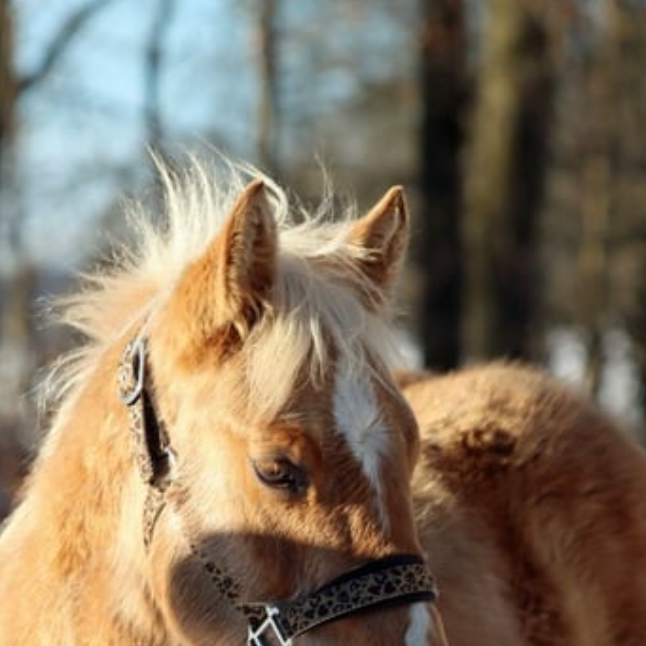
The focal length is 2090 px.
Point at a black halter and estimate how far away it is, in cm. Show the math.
Location: (260, 614)
Edges: (120, 398), (347, 614)
Size in pixels = sqrt((347 - 120)^2 + (614 - 398)^2) = 313 px
Actual size ≈ 24.8 cm
Depth = focal length * actual size / size in pixels = 2090 * 24.8 / 313 = 165.6 cm
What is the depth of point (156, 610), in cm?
172.9
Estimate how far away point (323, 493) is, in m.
1.637
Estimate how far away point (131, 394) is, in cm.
171.5
